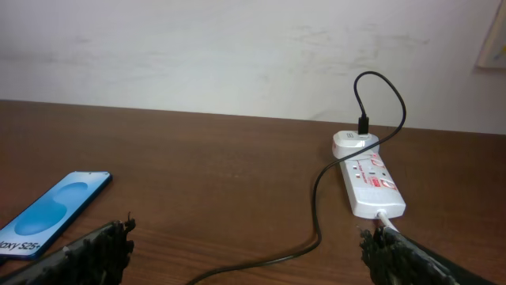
What side-to-side motion aligns the claw with the white adapter at [375, 196]?
Looks like 164 mm right.
Give the horizontal offset in the image from the fingertips to the phone at [32, 230].
Best guess: 271 mm left.
camera to the phone at [32, 230] distance pls
Estimated at 315 mm.
camera to the white adapter at [375, 196] distance pls
341 mm, roughly.
